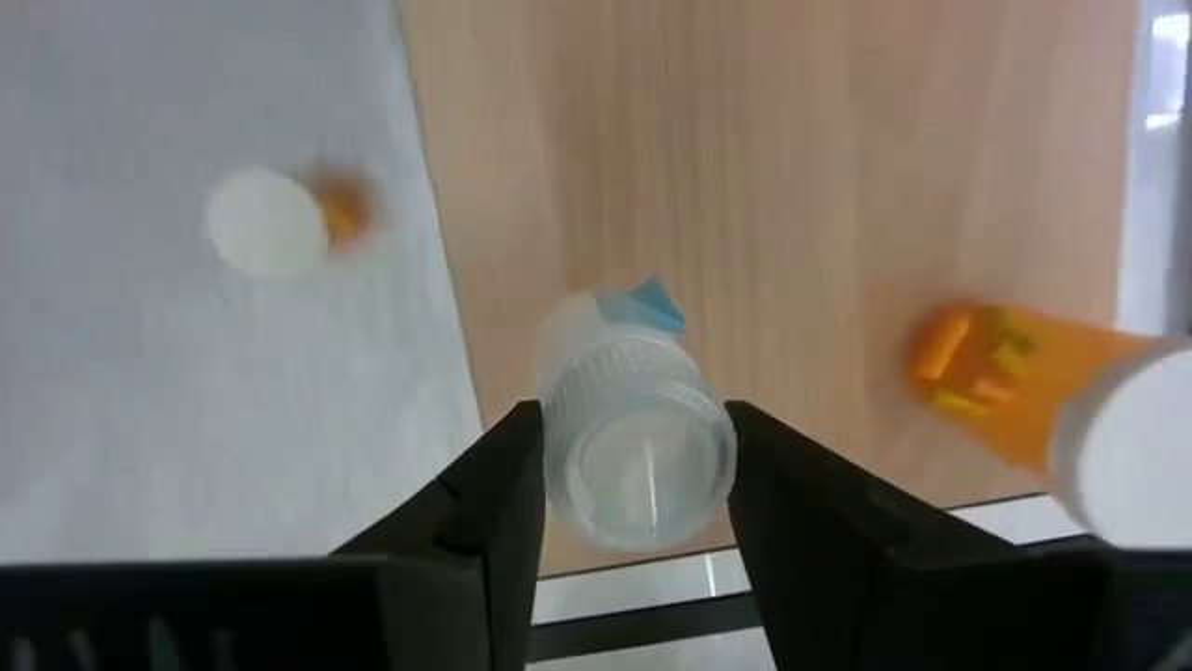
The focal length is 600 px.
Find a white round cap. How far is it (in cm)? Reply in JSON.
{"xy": [267, 224], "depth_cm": 24.2}
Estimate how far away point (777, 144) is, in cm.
16.7
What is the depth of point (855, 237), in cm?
17.4
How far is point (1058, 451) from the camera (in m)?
0.123
